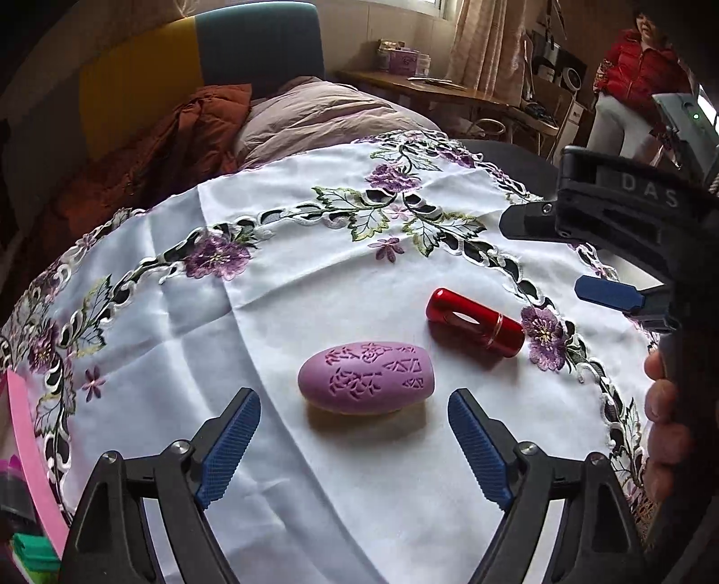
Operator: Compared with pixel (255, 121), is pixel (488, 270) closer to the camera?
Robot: yes
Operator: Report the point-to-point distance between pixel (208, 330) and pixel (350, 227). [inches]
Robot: 5.8 in
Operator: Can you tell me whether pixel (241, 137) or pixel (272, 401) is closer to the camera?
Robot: pixel (272, 401)
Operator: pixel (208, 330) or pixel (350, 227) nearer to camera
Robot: pixel (208, 330)
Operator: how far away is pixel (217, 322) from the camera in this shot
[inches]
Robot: 7.0 in
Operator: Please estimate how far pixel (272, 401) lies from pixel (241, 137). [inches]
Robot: 20.5 in
